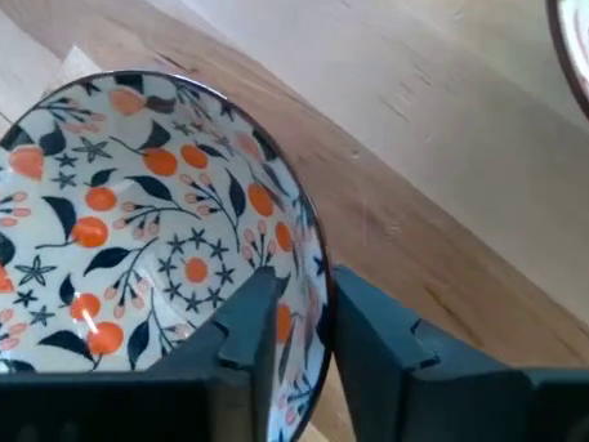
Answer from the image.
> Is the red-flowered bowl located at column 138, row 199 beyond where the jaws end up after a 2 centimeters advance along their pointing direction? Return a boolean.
true
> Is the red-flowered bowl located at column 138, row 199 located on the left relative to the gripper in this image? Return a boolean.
true
